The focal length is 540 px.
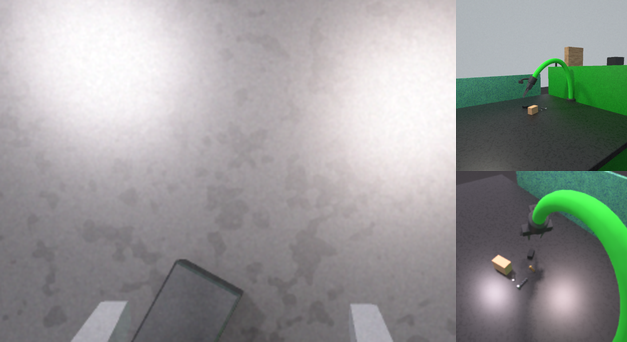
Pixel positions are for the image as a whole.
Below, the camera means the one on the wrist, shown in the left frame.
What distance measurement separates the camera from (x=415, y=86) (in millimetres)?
205

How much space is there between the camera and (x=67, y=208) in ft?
0.688

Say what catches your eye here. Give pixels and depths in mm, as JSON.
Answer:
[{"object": "block", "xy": [175, 338], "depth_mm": 179}]

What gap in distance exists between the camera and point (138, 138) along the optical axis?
211 millimetres

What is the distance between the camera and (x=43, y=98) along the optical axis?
0.217 m

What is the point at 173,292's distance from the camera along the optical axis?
0.595 feet

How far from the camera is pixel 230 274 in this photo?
20.1 centimetres

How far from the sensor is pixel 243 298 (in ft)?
0.654
